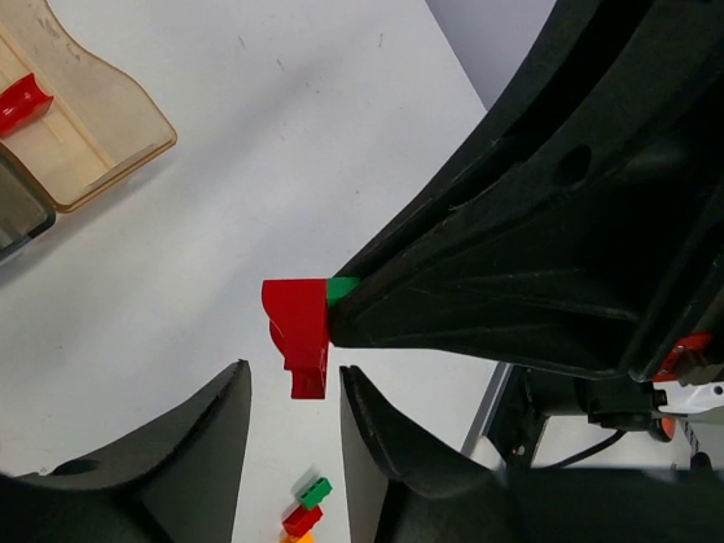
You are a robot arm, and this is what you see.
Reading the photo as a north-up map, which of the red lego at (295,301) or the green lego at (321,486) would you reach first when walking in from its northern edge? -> the red lego
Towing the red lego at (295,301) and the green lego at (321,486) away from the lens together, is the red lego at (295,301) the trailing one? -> yes
